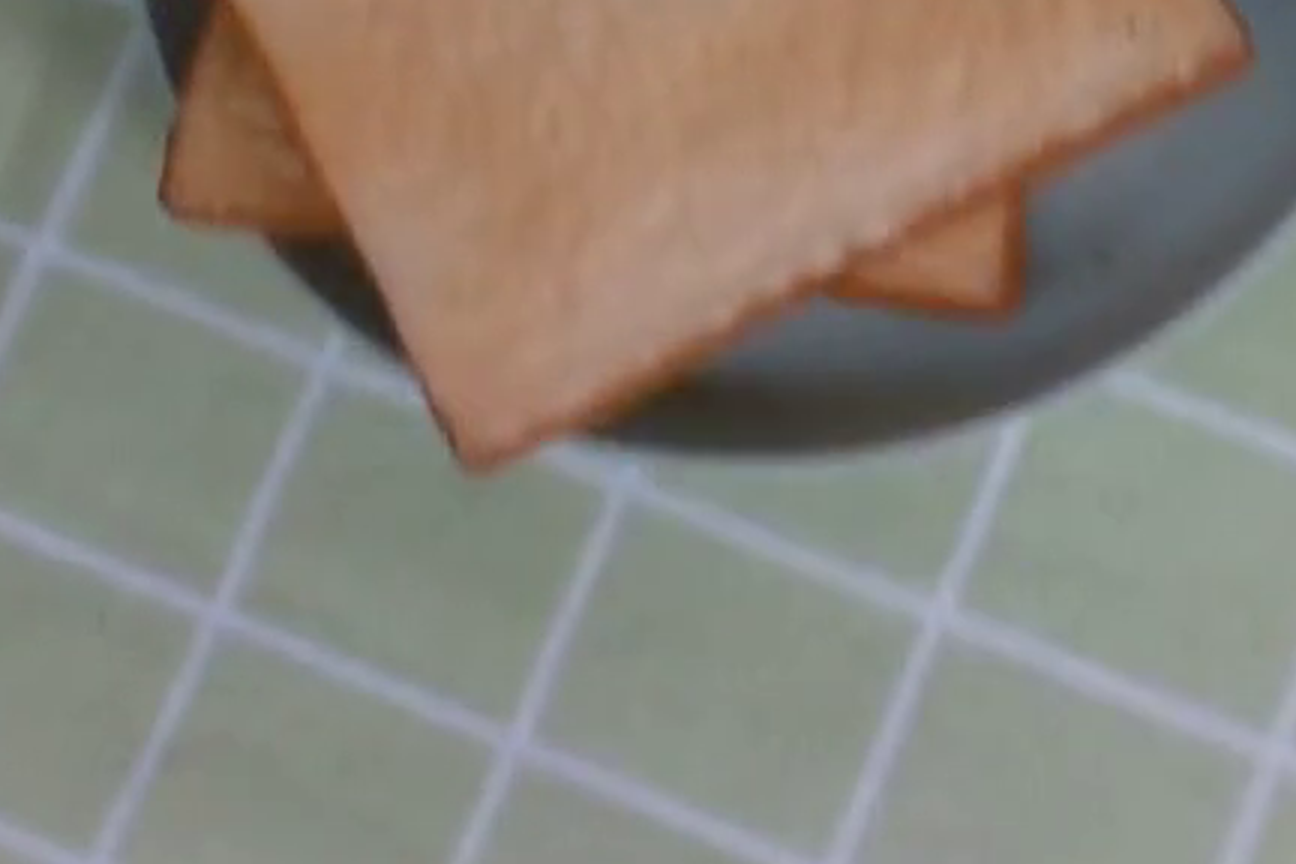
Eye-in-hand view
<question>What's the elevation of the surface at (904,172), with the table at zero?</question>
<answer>0.039 m.</answer>
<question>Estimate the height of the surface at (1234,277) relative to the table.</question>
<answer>0.020 m.</answer>
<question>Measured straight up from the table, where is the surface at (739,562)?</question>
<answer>0.000 m.</answer>
